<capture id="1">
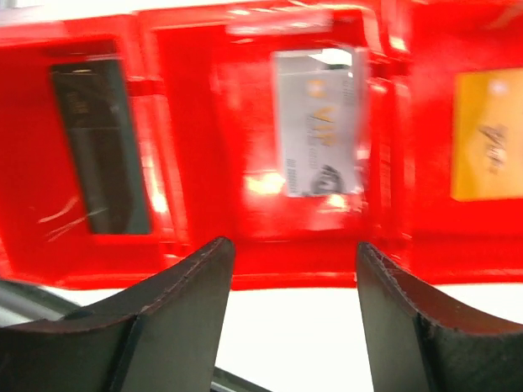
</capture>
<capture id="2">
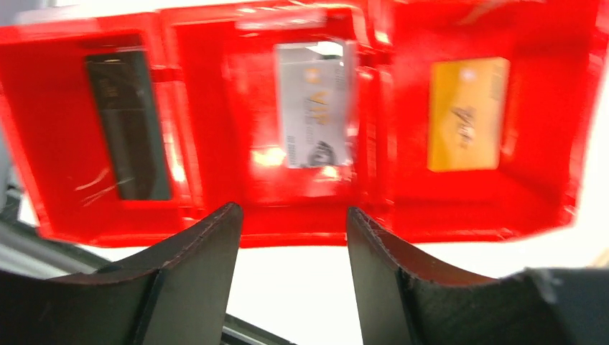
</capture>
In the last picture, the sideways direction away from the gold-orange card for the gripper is left.
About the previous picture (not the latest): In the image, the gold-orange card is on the right.
